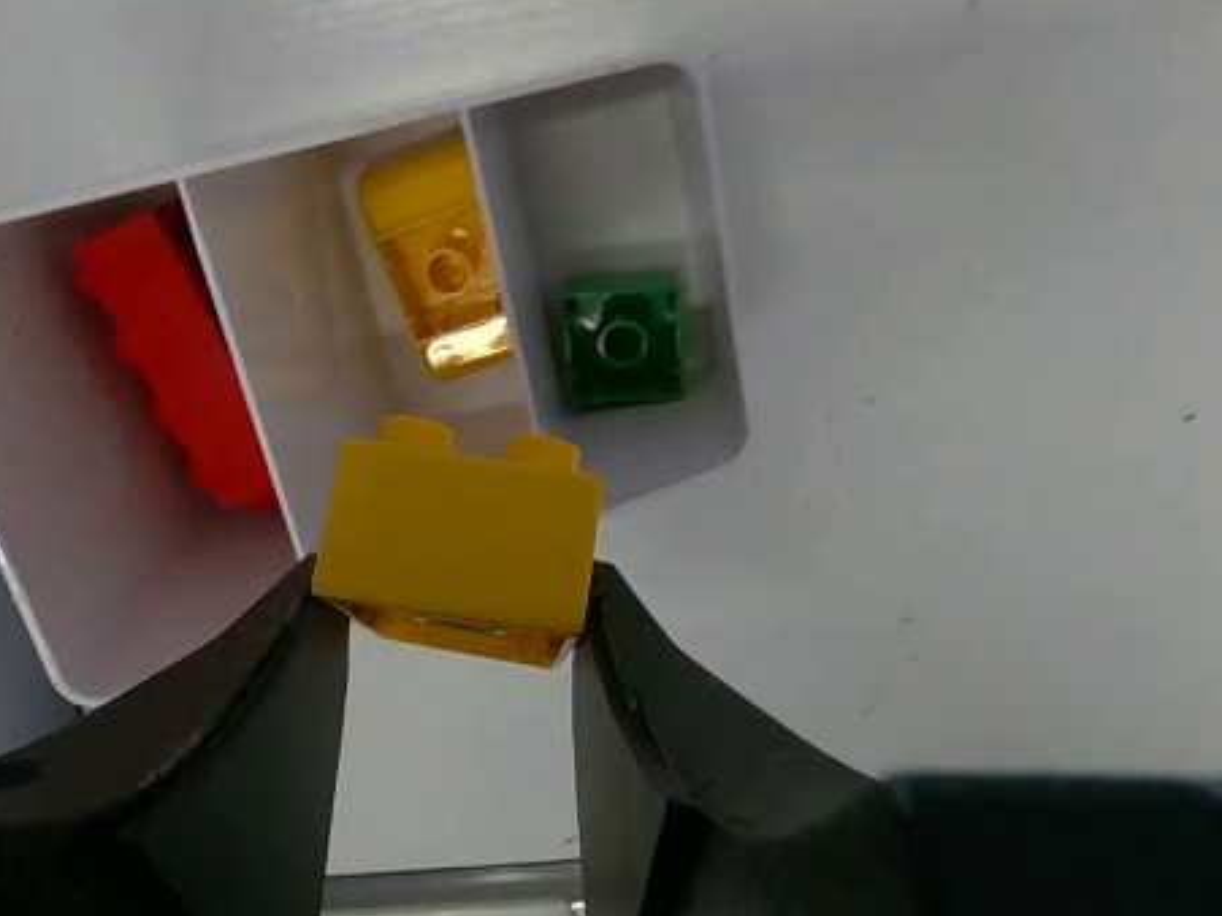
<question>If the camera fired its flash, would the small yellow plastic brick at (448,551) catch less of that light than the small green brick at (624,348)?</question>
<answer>No</answer>
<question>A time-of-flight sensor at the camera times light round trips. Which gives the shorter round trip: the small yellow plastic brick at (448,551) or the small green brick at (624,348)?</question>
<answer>The small yellow plastic brick</answer>
